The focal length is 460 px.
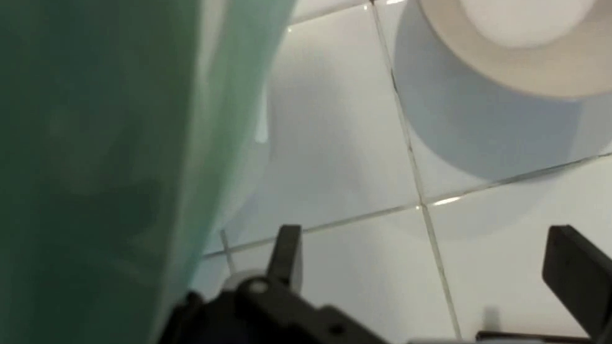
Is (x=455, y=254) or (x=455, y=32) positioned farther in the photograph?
(x=455, y=254)

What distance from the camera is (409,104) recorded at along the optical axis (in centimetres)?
24.4

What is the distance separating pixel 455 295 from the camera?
0.240 meters

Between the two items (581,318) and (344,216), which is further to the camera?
(344,216)

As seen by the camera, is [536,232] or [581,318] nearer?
[581,318]

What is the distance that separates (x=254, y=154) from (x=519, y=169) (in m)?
0.144

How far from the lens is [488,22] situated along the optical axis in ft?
0.781

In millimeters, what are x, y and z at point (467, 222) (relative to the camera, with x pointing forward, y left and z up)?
(239, -87, -27)

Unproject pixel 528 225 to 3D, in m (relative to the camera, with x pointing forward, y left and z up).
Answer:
(0.234, -0.119, -0.029)

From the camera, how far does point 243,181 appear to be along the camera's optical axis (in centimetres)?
25.8

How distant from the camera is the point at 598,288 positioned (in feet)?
0.399

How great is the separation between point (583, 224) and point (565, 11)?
11.3 cm

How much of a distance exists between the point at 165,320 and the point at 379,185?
163mm

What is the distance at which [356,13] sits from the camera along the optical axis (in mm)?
249

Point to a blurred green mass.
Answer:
(77, 183)

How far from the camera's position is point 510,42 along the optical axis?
236 mm

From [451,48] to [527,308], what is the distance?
0.146 metres

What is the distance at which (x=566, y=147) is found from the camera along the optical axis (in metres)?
0.231
